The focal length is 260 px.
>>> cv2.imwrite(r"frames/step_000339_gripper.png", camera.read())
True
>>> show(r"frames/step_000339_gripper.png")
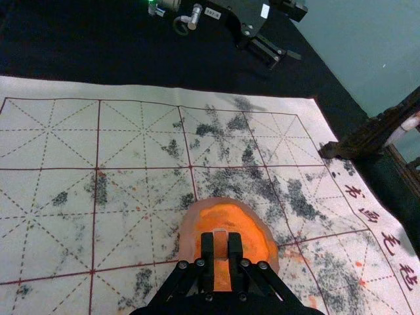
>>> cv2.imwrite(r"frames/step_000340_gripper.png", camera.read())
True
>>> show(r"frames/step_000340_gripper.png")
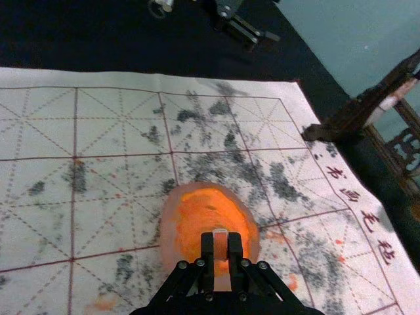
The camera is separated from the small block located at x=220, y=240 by 15.3 cm.
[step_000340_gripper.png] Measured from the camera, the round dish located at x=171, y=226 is 22.5 cm away.
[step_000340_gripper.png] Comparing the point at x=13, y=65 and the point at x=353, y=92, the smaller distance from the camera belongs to the point at x=13, y=65.
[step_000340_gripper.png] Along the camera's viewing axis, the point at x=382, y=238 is 29.2 cm out.
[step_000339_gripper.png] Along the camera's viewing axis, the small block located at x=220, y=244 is 15.3 cm out.
